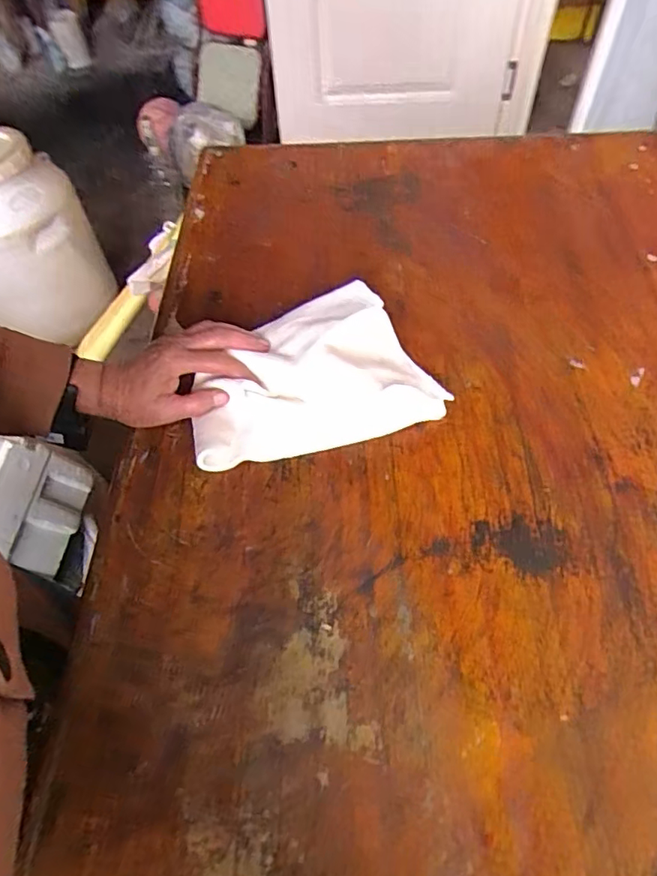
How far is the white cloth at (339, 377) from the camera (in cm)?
49.7
